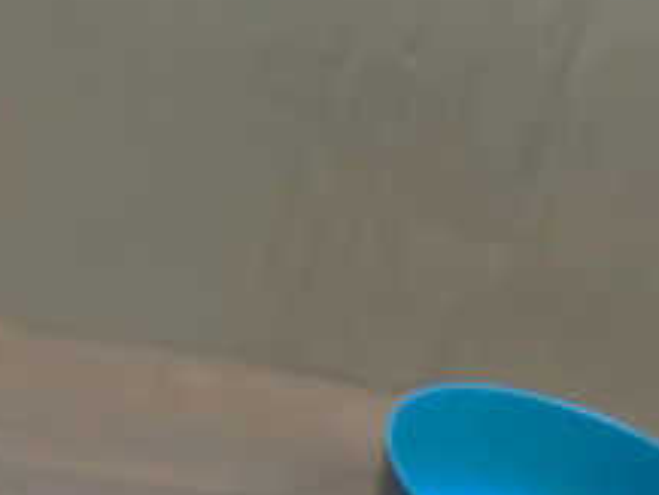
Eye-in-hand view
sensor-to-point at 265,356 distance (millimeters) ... 667
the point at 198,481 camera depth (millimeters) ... 505
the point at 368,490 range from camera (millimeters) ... 552
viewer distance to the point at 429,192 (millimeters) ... 651
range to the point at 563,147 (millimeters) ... 662
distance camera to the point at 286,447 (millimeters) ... 568
